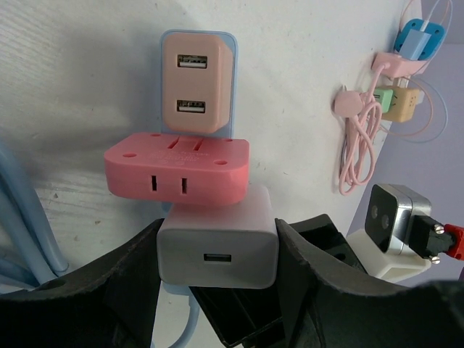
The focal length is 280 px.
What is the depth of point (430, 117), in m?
0.611
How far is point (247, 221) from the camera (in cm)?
12.3
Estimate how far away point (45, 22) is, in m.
0.134
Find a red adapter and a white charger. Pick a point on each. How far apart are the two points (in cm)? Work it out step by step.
Red adapter: pixel (172, 168), depth ~ 11.5 cm
White charger: pixel (212, 246), depth ~ 11.9 cm
Gap in the image plane ~ 3.6 cm
Depth gap = 11.9 - 11.5 = 0.4 cm
Straight-line distance = sqrt(gap in the image plane**2 + depth gap**2) = sqrt(3.6**2 + 0.4**2) = 3.6 cm
